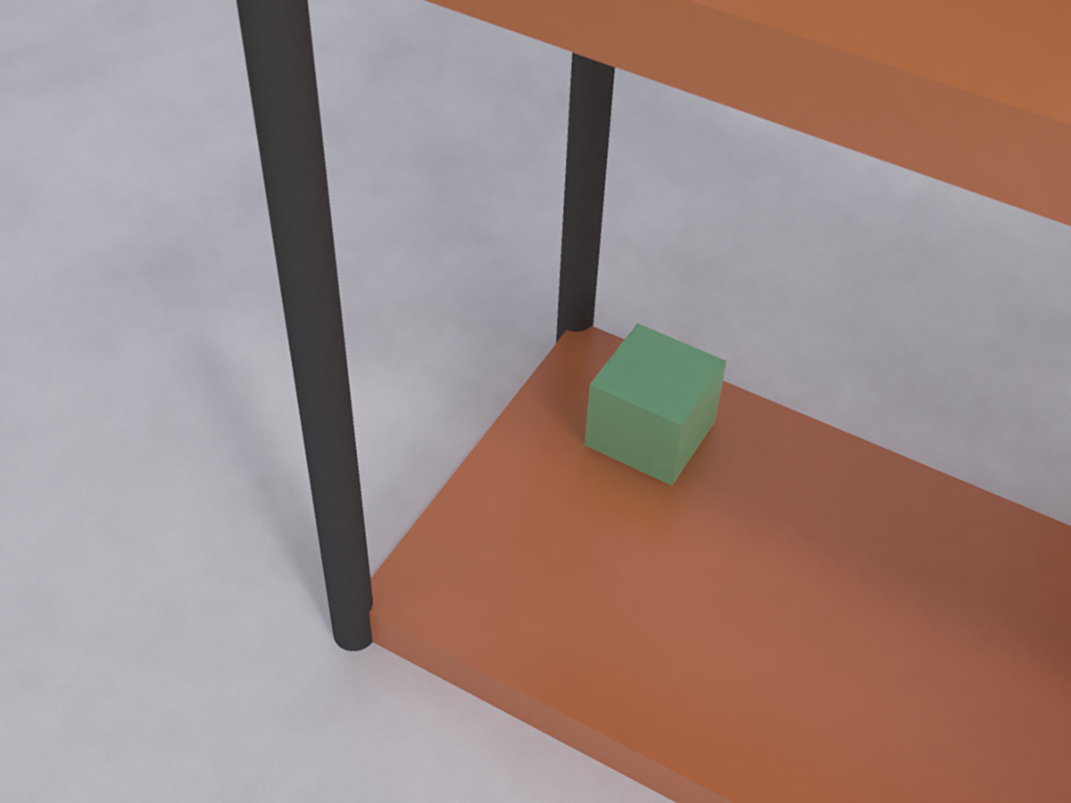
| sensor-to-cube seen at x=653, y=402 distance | 46.4 centimeters |
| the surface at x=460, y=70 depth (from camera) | 67.8 centimeters |
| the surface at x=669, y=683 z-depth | 43.2 centimeters |
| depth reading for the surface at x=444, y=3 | 25.9 centimeters |
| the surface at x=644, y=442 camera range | 47.6 centimeters |
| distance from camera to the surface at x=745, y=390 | 51.7 centimeters |
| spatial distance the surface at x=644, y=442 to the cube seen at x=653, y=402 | 1.8 centimeters |
